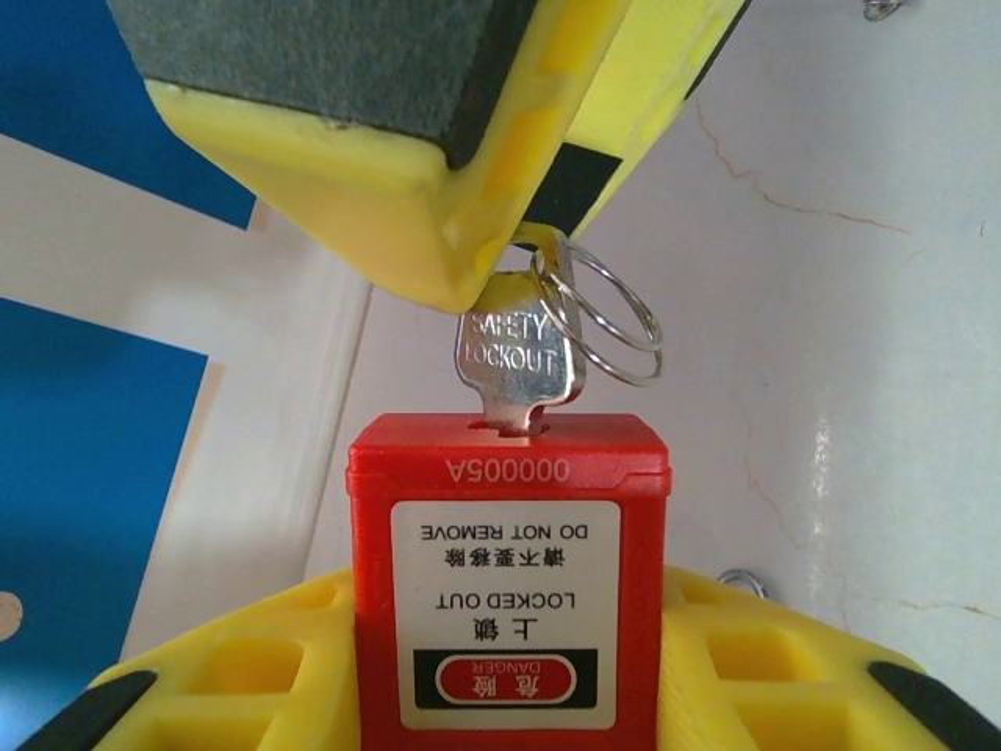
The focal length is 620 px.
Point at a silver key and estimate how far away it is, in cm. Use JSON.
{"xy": [516, 359], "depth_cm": 7.7}
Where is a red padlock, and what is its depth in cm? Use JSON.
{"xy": [509, 554], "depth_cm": 7.2}
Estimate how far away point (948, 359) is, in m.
0.189
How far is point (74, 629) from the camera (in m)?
0.468
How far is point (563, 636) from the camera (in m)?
0.073
